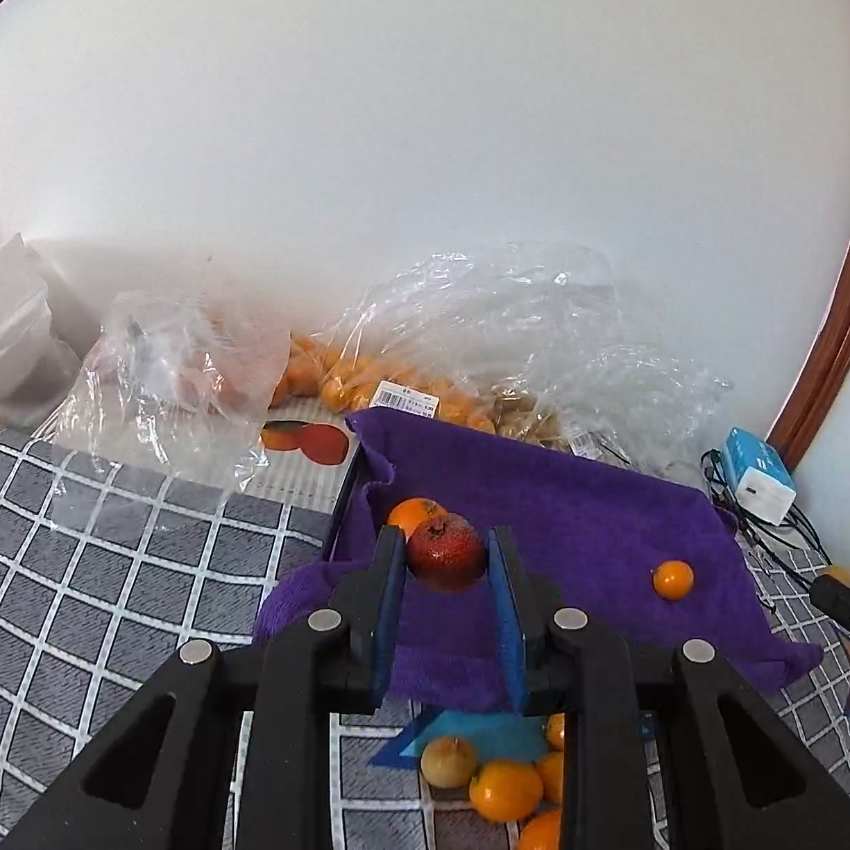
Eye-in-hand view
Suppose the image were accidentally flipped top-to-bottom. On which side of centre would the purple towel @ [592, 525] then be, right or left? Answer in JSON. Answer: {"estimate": "right"}
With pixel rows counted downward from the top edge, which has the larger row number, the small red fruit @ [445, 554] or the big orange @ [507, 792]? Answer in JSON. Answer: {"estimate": "the big orange"}
